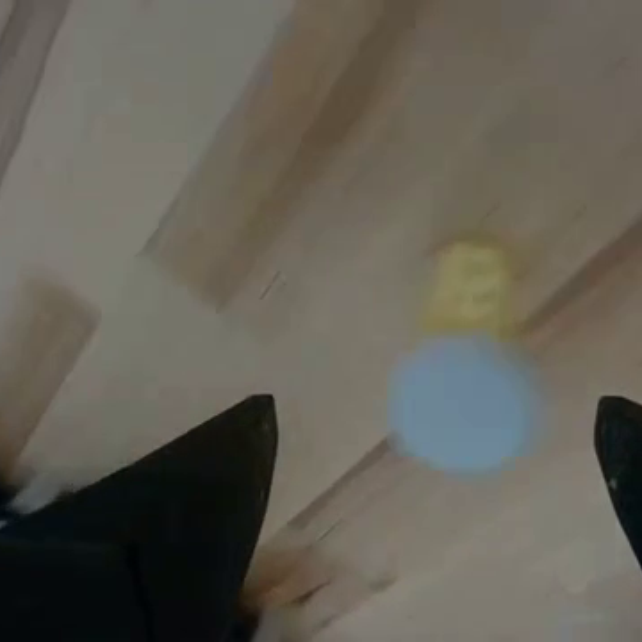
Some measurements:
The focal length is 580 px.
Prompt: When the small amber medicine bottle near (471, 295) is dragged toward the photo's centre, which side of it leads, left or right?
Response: left

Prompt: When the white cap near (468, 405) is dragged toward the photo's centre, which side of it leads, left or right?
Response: left

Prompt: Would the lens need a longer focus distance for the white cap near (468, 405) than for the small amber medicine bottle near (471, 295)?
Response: no

